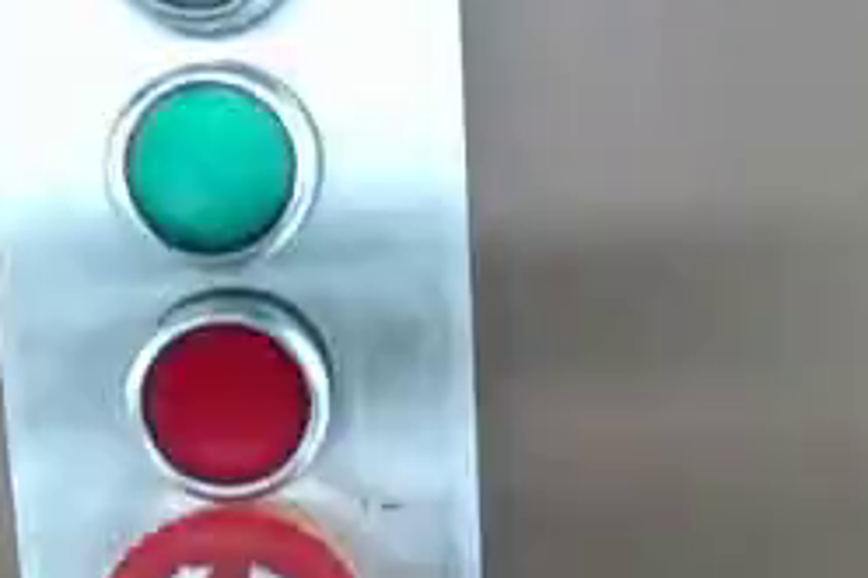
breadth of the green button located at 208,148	23 mm
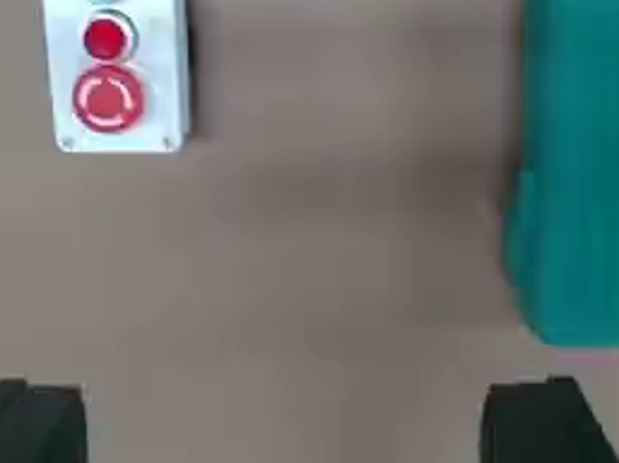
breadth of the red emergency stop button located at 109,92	38 mm
